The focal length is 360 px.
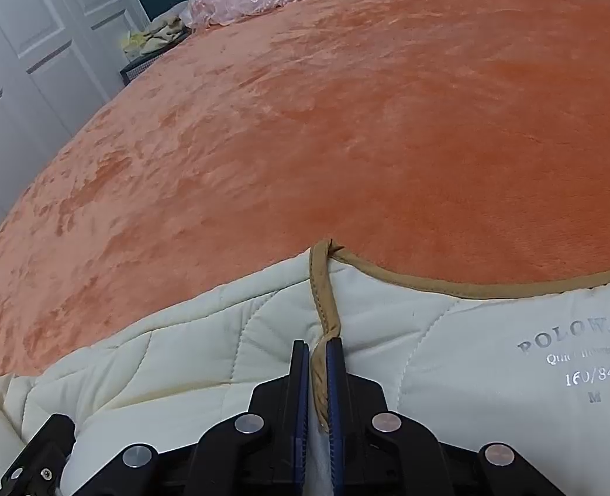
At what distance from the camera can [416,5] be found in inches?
15.34

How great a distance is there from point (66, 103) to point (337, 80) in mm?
1277

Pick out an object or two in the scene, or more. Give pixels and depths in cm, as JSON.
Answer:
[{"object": "jacket", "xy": [552, 397], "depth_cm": 7.3}]

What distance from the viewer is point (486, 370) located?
0.09m

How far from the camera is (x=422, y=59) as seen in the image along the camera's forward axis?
0.810ft

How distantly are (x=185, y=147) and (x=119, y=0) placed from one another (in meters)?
1.63

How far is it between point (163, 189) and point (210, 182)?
43 mm

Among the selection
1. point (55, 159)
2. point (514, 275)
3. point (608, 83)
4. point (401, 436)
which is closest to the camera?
point (401, 436)

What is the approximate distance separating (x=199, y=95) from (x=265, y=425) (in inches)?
14.75

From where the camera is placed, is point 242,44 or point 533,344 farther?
point 242,44

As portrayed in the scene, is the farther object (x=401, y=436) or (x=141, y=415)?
(x=141, y=415)

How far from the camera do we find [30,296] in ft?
0.71

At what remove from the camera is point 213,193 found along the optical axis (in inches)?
8.05

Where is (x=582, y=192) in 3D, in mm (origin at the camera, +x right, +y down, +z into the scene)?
(114, -24, 116)

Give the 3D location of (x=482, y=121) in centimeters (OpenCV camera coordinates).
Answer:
(9.3, -6.8, 16.8)

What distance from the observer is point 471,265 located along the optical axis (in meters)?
0.12

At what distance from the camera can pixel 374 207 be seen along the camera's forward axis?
0.496 ft

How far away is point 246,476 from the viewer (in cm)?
6.4
